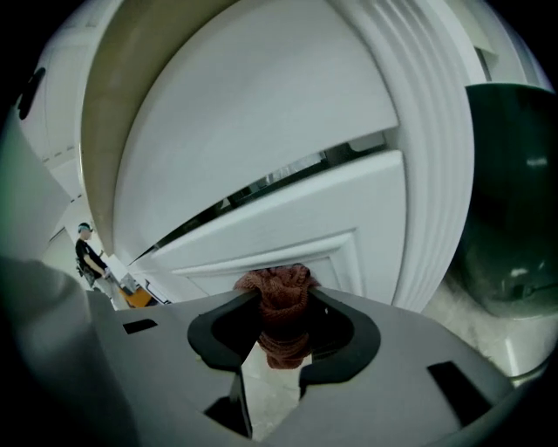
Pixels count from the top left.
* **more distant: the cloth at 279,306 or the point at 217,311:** the cloth at 279,306
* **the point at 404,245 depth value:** 0.06 m
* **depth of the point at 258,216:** 0.07 m
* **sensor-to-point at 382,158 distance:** 0.04 m
